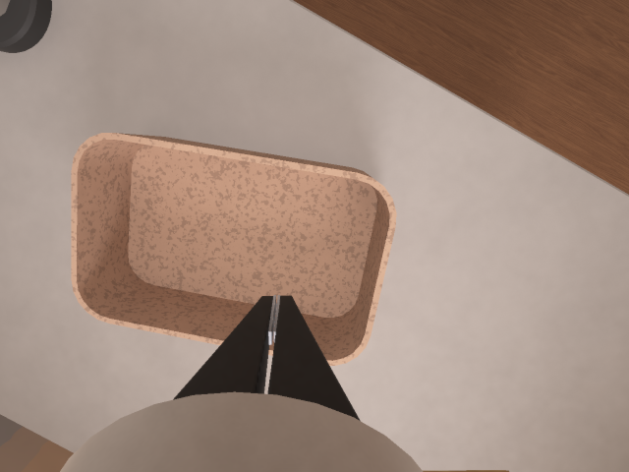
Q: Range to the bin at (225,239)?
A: 34.8 centimetres
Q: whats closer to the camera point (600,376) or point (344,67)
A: Point (344,67)
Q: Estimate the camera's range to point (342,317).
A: 35.6 centimetres
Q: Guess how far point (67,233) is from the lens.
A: 35.8 centimetres
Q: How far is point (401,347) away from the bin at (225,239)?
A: 20.6 centimetres
